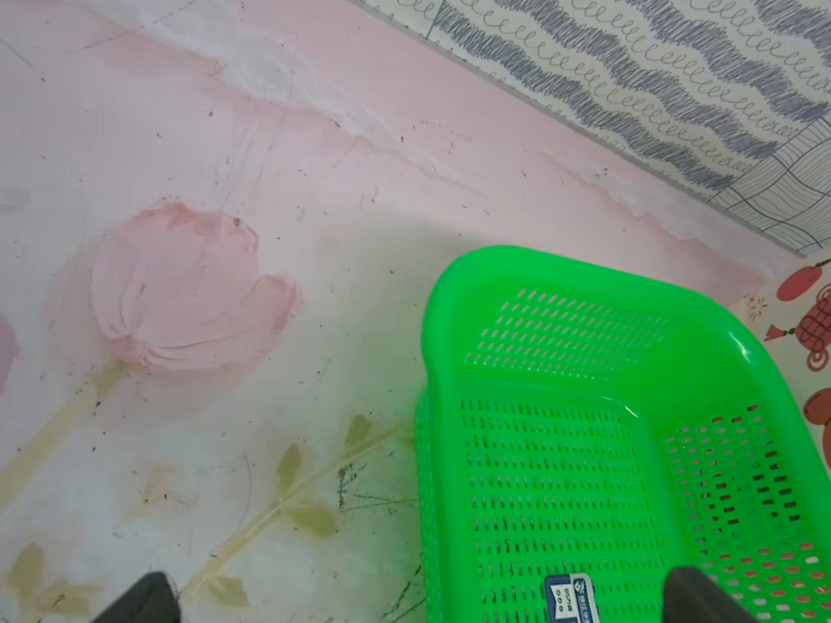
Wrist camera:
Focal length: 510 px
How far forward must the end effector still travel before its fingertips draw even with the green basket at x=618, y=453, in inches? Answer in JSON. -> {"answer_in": 8.8}
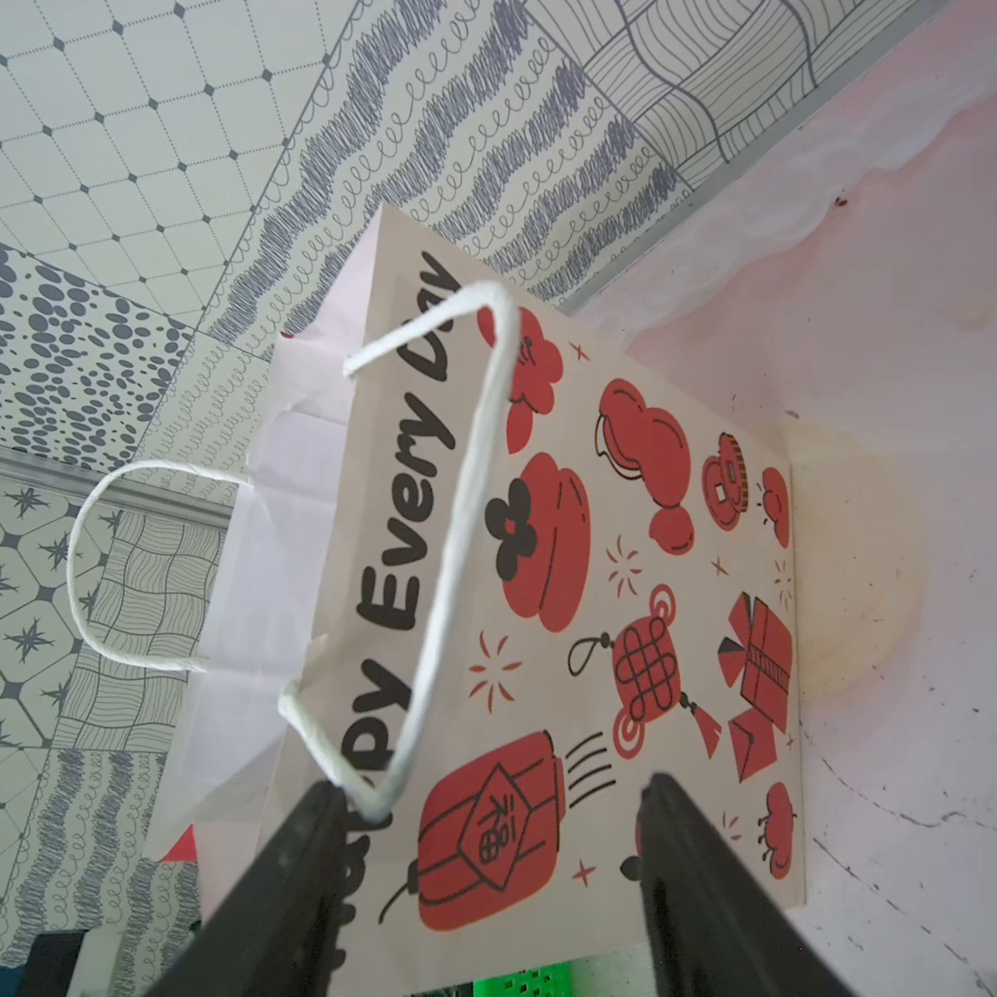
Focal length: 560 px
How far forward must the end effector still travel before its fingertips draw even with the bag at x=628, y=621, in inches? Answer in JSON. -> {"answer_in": 4.0}
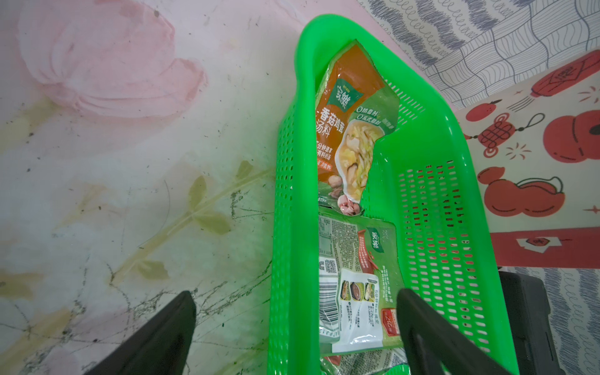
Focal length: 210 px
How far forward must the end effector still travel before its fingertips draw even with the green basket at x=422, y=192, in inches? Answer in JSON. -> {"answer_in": 7.5}
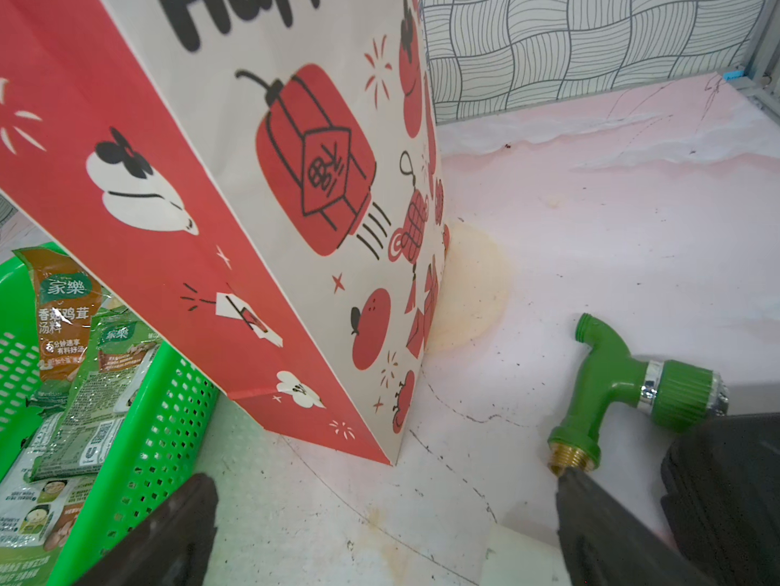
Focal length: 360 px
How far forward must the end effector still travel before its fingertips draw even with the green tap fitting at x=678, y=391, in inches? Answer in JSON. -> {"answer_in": 3.6}
